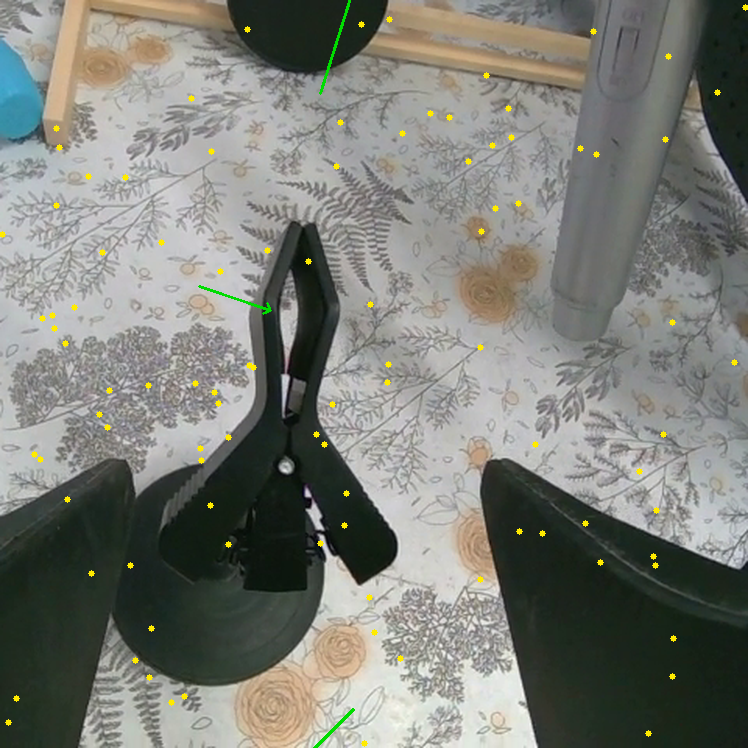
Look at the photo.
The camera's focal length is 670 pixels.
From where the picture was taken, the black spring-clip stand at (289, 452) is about 14 centimeters away.
